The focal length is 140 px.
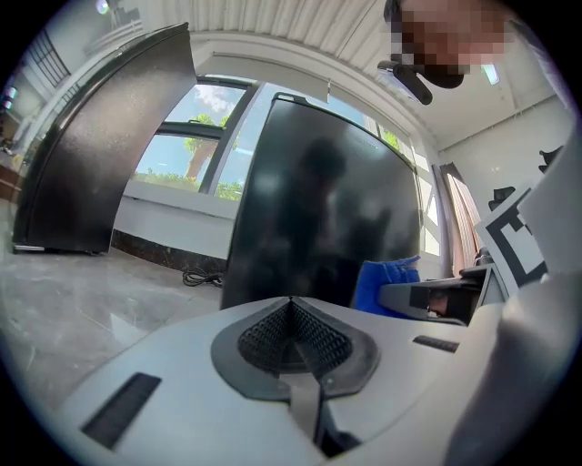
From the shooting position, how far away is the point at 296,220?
182 mm

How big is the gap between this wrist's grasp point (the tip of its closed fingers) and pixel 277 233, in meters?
0.08

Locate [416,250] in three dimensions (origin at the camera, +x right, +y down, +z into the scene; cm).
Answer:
(30.7, 5.0, 26.0)

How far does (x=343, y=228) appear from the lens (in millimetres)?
199

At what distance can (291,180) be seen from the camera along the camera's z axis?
0.613 feet

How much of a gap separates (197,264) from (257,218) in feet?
1.96

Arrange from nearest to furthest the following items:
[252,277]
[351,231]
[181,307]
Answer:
[252,277], [351,231], [181,307]

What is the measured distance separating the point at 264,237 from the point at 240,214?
0.136 feet

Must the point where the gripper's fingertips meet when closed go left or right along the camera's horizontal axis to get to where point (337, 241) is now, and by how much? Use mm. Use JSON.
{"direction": "right", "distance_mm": 63}

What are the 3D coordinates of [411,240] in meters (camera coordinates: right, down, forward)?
(0.280, 0.025, 0.254)

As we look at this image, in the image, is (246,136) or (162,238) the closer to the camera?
(162,238)

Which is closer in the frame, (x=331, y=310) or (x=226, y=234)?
(x=331, y=310)

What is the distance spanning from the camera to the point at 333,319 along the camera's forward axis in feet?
0.23

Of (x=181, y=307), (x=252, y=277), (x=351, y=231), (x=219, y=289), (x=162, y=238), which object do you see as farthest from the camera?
(x=162, y=238)

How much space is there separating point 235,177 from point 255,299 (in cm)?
107.5

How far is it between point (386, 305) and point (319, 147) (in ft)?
0.79

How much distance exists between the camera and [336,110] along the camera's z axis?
4.518ft

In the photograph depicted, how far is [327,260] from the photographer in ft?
0.62

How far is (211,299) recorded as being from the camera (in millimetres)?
360

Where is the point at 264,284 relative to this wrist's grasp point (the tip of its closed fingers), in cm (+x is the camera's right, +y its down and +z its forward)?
(-4.0, 1.5, 5.4)

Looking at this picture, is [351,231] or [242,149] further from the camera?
[242,149]

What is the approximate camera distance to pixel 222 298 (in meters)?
0.15

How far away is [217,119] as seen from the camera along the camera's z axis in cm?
100.0

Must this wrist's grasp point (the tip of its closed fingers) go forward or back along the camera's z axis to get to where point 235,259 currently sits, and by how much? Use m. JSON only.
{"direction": "forward", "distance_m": 0.049}

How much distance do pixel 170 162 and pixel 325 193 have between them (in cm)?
135.6

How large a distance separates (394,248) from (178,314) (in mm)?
478

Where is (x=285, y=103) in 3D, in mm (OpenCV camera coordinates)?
(-7, -238, 203)
